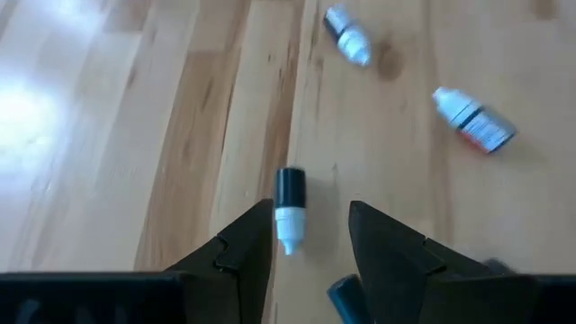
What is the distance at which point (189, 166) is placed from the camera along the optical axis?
19.7 cm

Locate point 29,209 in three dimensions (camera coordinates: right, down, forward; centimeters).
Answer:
(-18.0, 3.1, 19.9)

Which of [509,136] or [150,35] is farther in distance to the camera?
[150,35]

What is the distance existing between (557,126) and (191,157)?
0.23 metres

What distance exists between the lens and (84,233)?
189 millimetres

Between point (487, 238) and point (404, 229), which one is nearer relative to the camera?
point (404, 229)

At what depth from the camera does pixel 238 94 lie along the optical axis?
212 millimetres

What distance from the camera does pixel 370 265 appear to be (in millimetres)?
84

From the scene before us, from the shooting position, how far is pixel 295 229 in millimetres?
164

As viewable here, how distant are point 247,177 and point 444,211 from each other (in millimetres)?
121

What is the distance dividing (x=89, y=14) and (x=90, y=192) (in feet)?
0.55

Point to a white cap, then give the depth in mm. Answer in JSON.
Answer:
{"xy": [290, 225], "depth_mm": 164}

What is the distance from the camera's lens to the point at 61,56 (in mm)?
244

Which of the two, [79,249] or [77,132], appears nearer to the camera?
[79,249]

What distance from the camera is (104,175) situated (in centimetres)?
20.2

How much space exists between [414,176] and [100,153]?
0.707ft

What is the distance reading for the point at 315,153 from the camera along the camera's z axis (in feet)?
0.62

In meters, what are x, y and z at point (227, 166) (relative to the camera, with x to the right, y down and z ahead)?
(-0.042, 0.001, 0.194)
